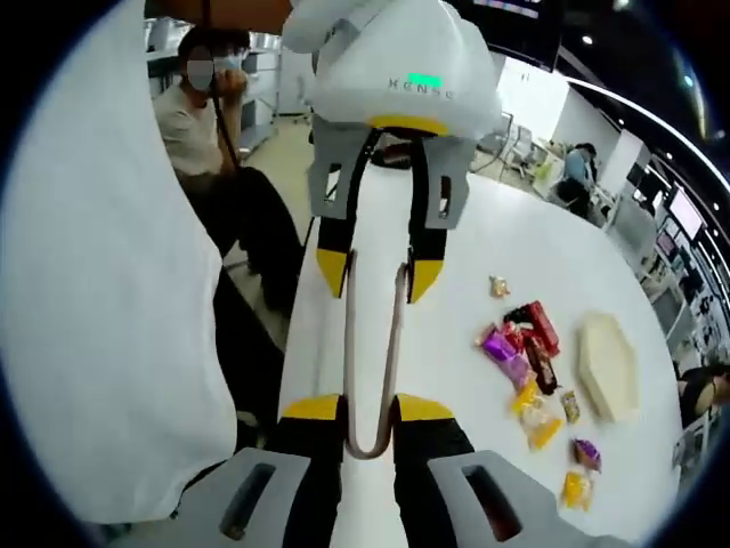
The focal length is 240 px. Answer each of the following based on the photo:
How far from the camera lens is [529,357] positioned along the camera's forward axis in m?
0.236

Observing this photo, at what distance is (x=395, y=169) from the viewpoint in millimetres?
500

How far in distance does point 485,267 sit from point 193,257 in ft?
1.186

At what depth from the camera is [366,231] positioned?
0.337 metres

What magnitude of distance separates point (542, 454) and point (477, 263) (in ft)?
0.915

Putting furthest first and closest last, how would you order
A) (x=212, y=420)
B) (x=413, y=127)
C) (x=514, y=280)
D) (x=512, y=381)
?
(x=514, y=280) → (x=512, y=381) → (x=212, y=420) → (x=413, y=127)

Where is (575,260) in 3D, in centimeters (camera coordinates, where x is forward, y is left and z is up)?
(42.1, -49.5, 5.3)

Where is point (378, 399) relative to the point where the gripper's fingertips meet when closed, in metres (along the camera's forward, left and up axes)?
(0.066, 0.004, -0.046)

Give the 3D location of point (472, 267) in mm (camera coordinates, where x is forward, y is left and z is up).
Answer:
(324, -148, 22)

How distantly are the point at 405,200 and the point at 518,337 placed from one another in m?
0.296

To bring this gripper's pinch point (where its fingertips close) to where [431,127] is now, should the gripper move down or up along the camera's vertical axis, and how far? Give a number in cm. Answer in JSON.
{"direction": "up", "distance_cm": 10.2}

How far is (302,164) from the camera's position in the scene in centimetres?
203.3

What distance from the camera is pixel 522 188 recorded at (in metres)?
2.880

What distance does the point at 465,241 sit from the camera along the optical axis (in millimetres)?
364

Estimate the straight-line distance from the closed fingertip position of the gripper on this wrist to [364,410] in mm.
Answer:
80

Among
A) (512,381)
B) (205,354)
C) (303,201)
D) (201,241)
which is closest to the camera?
(205,354)

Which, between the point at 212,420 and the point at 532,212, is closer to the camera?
the point at 212,420

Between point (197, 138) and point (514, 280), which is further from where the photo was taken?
point (197, 138)

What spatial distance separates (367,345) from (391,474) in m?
0.124

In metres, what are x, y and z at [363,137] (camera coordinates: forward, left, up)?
(0.112, 0.003, 0.078)

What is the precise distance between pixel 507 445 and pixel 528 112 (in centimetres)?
548.3

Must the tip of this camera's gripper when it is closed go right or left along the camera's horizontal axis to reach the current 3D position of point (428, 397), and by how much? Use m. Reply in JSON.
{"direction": "right", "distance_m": 0.043}

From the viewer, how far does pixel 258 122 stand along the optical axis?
2483 millimetres

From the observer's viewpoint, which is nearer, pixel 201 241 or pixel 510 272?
pixel 201 241

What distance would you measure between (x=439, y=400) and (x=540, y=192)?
401.7 cm

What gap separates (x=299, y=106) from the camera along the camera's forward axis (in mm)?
3114

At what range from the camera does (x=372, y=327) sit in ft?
0.787
